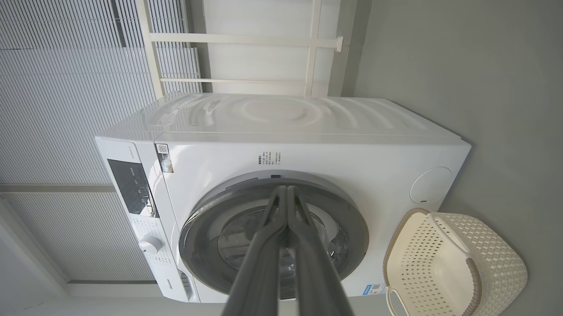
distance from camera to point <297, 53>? ~1197 millimetres
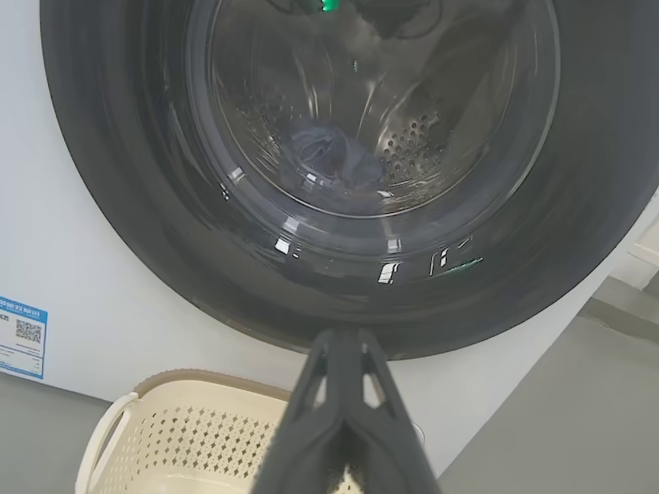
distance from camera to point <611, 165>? ~381 millimetres
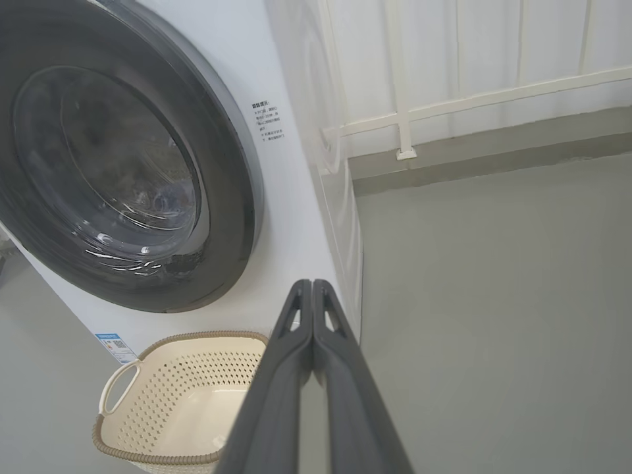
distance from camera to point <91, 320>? ~668 millimetres
